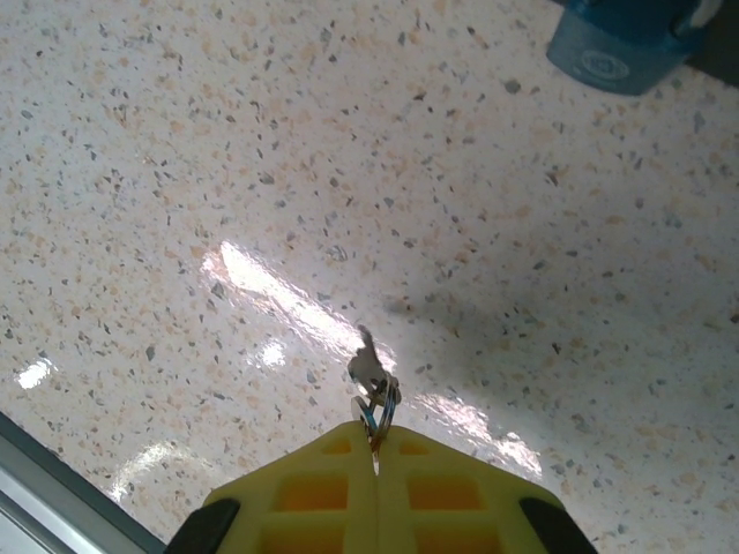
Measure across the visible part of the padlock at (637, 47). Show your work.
Real size ≈ 3.0 cm
Endpoints: (547, 47), (699, 47)
Apparent size = 699 - 547 = 152 px
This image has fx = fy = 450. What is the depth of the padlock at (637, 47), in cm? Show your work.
Distance = focal length · real size / apparent size = 450 · 3.0 / 152 = 8.9 cm
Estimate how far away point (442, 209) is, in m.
0.12
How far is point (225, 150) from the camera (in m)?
0.13
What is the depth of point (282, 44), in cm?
12.3
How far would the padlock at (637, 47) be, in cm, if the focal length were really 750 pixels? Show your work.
Distance = focal length · real size / apparent size = 750 · 3.0 / 152 = 14.8 cm
